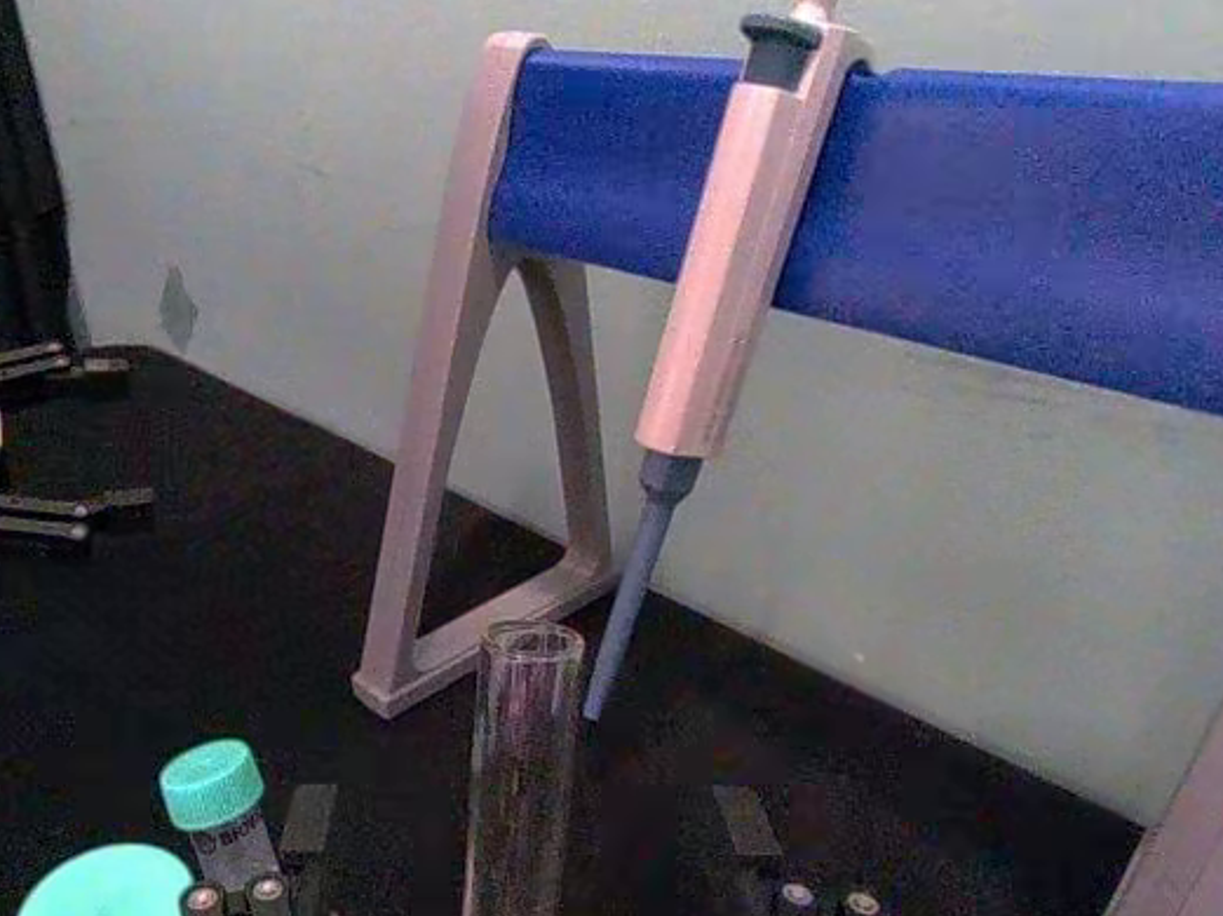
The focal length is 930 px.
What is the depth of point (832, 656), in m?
0.449
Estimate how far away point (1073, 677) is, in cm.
37.1
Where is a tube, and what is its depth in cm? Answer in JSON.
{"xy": [524, 757], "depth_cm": 15.6}
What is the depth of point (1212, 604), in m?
0.329
